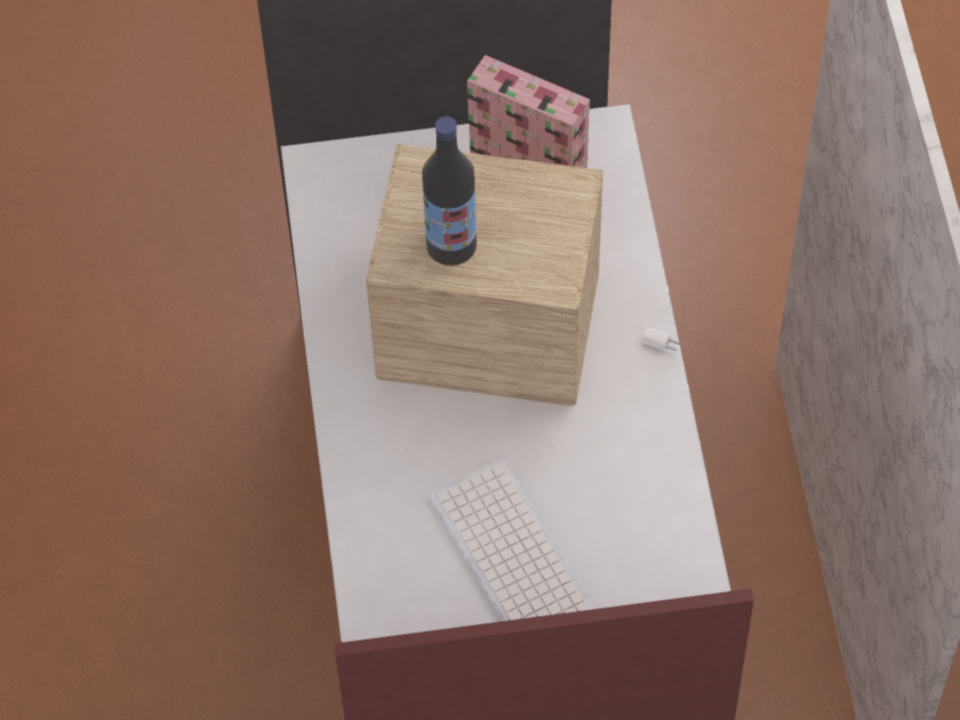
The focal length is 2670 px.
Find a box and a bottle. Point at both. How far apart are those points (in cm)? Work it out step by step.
Box: pixel (525, 117), depth ≈ 416.3 cm
Bottle: pixel (449, 199), depth ≈ 383.3 cm
Gap in the image plane ≈ 18.7 cm
Depth gap = 416.3 − 383.3 = 33.0 cm
Total distance = √(gap in the image plane² + depth gap²) = √(18.7² + 33.0²) = 37.9 cm
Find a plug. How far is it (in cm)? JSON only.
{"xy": [658, 339], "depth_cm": 421.6}
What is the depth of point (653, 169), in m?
5.56
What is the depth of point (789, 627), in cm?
501.6
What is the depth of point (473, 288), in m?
3.96
